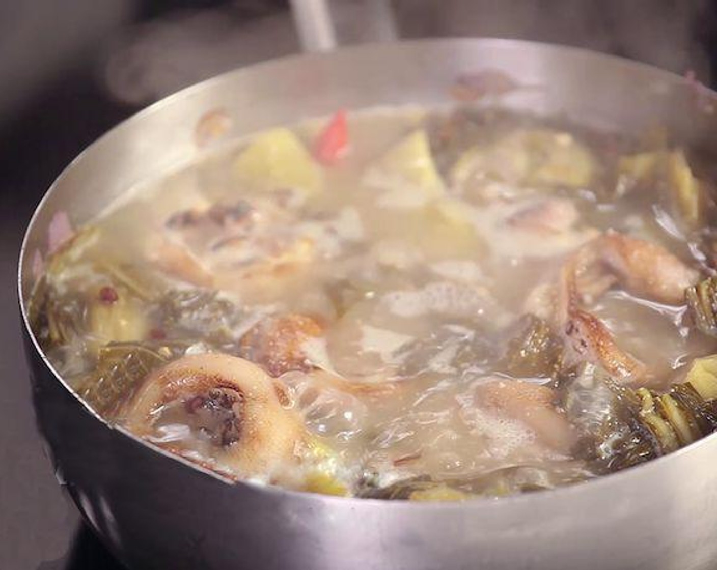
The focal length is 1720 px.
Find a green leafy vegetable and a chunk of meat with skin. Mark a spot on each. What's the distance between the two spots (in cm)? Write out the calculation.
Green leafy vegetable: at (119, 374), depth ≈ 54.8 cm
Chunk of meat with skin: at (219, 413), depth ≈ 51.5 cm
Difference across the image ≈ 3.6 cm
Depth difference = 54.8 − 51.5 = 3.3 cm
Straight-line distance = √(difference across the image² + depth difference²) = √(3.6² + 3.3²) = 4.9 cm
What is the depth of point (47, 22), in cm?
82.0
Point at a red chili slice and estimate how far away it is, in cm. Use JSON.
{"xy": [333, 140], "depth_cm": 70.5}
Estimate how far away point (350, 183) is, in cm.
68.1
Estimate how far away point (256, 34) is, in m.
0.852
